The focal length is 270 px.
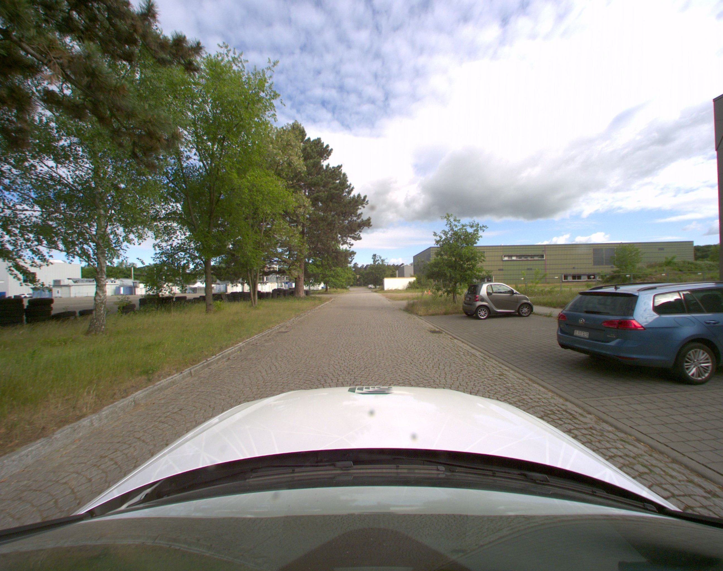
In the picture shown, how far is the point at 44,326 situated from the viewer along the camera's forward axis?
25.4 ft

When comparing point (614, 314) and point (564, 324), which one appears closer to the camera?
point (614, 314)

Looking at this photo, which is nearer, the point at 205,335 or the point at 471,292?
the point at 205,335

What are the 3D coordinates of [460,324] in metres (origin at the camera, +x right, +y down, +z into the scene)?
(3.58, 1.55, 10.35)

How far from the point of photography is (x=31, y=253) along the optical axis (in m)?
7.99

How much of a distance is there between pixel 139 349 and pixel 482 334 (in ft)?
28.2

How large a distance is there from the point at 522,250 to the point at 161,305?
7359 cm

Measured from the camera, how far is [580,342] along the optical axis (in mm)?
4748

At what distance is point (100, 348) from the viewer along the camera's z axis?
16.5 ft

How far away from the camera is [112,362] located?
173 inches

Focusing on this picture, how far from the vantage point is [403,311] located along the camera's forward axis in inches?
625

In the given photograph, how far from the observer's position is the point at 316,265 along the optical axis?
5077cm

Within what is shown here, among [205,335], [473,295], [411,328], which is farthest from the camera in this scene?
[473,295]

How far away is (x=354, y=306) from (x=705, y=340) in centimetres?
1643

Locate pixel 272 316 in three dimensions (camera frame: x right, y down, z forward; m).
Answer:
(-4.10, 1.43, 11.87)

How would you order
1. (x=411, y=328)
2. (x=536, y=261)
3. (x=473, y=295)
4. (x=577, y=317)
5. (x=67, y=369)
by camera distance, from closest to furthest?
(x=67, y=369), (x=577, y=317), (x=411, y=328), (x=473, y=295), (x=536, y=261)

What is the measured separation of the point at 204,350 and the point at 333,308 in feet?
41.9

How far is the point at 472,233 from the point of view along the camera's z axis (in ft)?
50.0

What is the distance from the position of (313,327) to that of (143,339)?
5154 millimetres

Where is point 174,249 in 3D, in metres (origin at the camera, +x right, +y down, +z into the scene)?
(-9.87, -1.76, 13.90)

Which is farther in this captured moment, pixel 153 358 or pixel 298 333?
pixel 298 333

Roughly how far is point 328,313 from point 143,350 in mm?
10274

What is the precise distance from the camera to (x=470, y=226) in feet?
48.5
